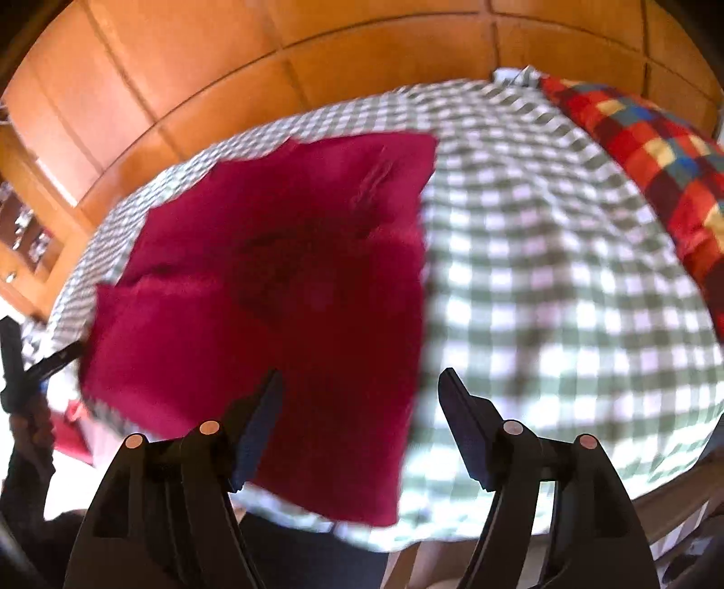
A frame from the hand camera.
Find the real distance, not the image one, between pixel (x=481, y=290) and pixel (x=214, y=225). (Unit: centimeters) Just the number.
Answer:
25.5
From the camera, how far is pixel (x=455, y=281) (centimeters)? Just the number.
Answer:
17.7
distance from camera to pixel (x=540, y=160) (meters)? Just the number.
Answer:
0.220
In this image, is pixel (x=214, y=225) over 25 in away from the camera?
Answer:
No
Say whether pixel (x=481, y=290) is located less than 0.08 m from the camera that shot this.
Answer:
No
